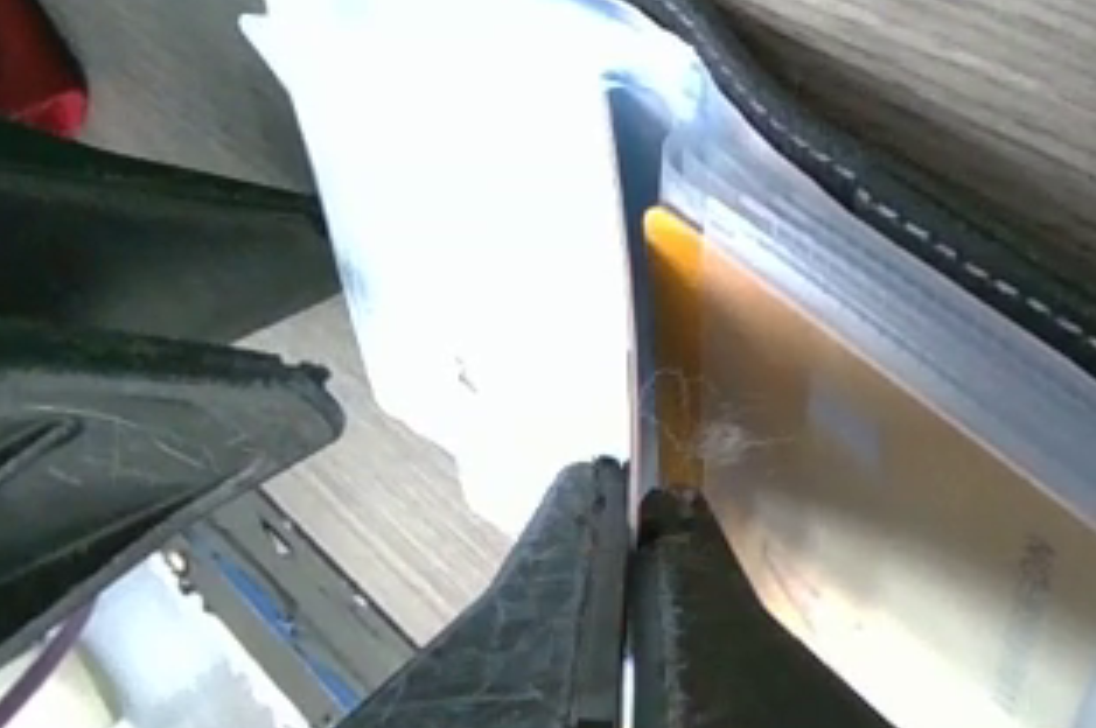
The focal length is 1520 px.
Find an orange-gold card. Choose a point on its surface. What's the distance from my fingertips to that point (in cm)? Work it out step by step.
Where the fingertips would meet: pixel (633, 507), depth ~ 14.9 cm
Orange-gold card: pixel (926, 565), depth ~ 13.6 cm
Forward = object depth - fingertip depth = 13.6 - 14.9 = -1.3 cm
Right of the fingertips ~ 2.6 cm
Down from the fingertips ~ 0.4 cm
Straight-line distance = sqrt(forward**2 + right**2 + down**2) = sqrt((-1.3)**2 + 2.6**2 + 0.4**2) = 2.9 cm
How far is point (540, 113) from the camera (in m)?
0.16
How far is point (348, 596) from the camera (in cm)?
35.7
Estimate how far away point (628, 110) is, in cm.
14.9
